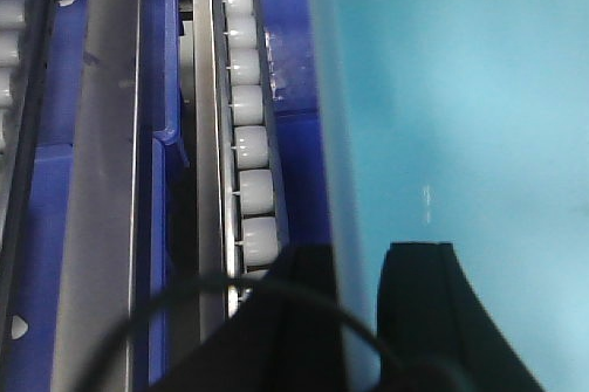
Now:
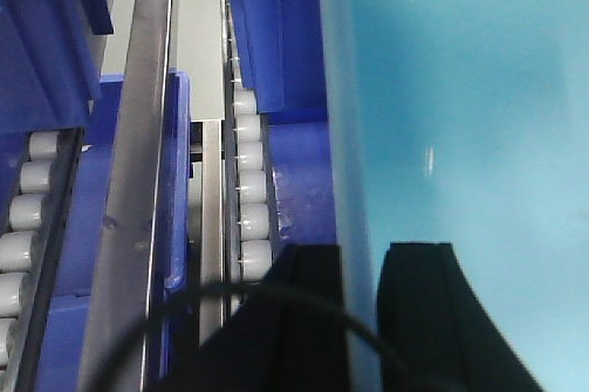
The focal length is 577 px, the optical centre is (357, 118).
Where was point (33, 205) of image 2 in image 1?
[9, 42]
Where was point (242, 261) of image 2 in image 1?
[232, 106]
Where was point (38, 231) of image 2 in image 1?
[16, 68]
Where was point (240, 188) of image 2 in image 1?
[228, 33]
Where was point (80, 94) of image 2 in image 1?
out of view
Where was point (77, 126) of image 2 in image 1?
out of view
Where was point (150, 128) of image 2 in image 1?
out of view
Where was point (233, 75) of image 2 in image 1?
out of view
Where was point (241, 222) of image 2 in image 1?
[230, 68]
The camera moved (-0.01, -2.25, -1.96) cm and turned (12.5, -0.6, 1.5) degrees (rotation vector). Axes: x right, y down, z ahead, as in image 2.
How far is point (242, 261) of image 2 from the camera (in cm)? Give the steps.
In image 1: (232, 106)
Lens distortion: small
Corrected for the turn = (232, 106) rotated by (-12.5, 0.6, -1.5) degrees = (237, 237)
Shift in y = 237 - 261 = -24 px
Pixels from centre = 237 - 118 = 119 px
Depth = (focal length * move down - pixels from centre * move ahead) / shift = (577 * (-2.25) - 119 * (-1.96)) / (-24) = (-1298.25 - (-233.24)) / (-24) = -1065.01 / (-24) = 44.4 cm
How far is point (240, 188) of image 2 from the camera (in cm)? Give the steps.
In image 1: (228, 33)
Lens distortion: small
Corrected for the turn = (228, 33) rotated by (-12.5, 0.6, -1.5) degrees = (235, 163)
Shift in y = 163 - 188 = -25 px
Pixels from centre = 163 - 118 = 45 px
Depth = (focal length * move down - pixels from centre * move ahead) / shift = (577 * (-2.25) - 45 * (-1.96)) / (-25) = (-1298.25 - (-88.2)) / (-25) = -1210.05 / (-25) = 48.4 cm
